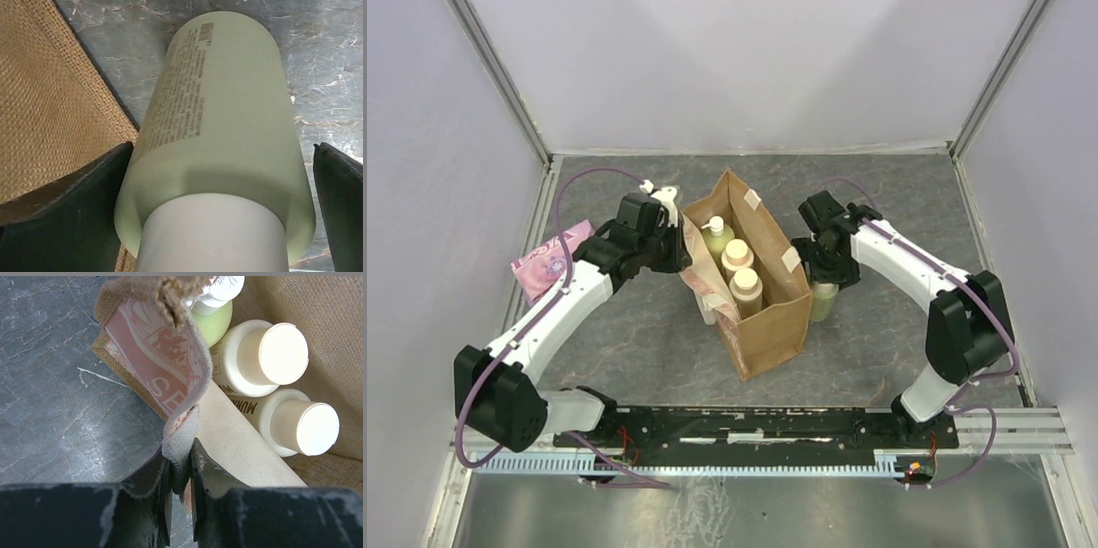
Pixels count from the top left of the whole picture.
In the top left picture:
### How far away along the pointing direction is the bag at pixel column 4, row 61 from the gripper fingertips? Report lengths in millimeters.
42mm.

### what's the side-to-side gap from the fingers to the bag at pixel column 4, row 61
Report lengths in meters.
Left 0.103m.

